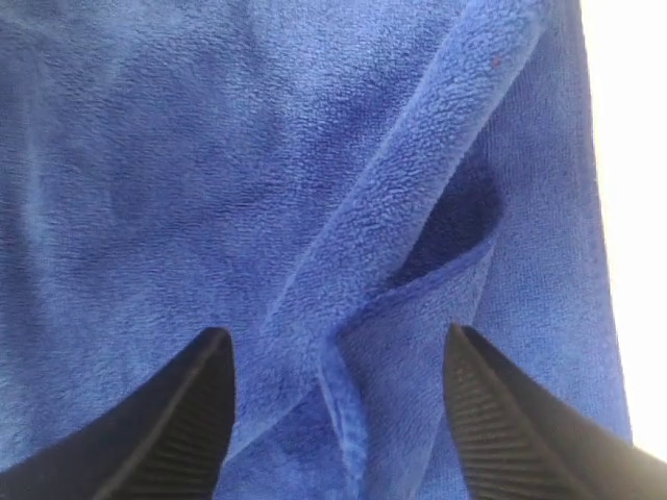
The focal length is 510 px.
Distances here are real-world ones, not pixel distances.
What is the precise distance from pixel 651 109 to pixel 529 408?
12.2 cm

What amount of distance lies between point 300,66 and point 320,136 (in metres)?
0.022

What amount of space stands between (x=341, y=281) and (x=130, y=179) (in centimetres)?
7.4

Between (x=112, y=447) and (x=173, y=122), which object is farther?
(x=173, y=122)

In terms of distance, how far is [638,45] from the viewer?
16.0 centimetres

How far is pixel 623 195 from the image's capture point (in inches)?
6.33

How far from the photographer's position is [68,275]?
15.6cm

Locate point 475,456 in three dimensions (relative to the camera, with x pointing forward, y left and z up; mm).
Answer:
(101, -28, -45)

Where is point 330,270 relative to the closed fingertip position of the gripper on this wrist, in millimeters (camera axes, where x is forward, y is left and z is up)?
(14, 2, 20)

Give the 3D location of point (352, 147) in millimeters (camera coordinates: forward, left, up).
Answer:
(156, -6, 24)

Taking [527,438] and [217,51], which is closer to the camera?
[527,438]

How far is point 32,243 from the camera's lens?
0.514ft

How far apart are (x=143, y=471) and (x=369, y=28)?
0.432ft

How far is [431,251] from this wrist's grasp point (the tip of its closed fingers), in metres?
0.046

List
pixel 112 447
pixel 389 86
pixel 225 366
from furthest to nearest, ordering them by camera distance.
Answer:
pixel 389 86
pixel 225 366
pixel 112 447

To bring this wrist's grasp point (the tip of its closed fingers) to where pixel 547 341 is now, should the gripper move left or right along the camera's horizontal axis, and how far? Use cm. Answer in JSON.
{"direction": "right", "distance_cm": 6.5}

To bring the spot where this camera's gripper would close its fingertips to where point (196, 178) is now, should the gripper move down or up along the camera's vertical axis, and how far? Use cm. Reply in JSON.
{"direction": "up", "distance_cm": 4.7}

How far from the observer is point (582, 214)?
0.159 meters

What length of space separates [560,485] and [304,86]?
0.123 metres

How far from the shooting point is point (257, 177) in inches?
6.14

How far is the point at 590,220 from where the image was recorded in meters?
0.159

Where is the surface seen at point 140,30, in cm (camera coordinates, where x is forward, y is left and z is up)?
(15.7, 5.8, 6.0)

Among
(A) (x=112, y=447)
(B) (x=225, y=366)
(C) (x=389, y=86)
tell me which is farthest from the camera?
(C) (x=389, y=86)

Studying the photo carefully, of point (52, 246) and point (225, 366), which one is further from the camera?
point (52, 246)

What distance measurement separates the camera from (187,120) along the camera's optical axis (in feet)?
0.515

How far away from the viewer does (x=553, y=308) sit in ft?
0.522
